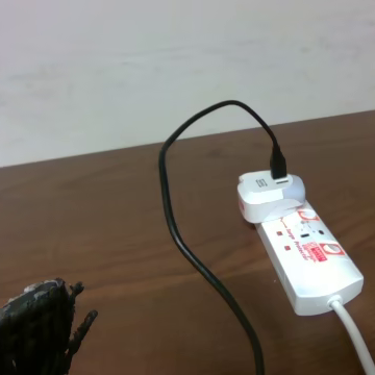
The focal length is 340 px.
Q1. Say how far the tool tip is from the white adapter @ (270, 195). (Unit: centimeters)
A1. Approx. 25.6 cm.

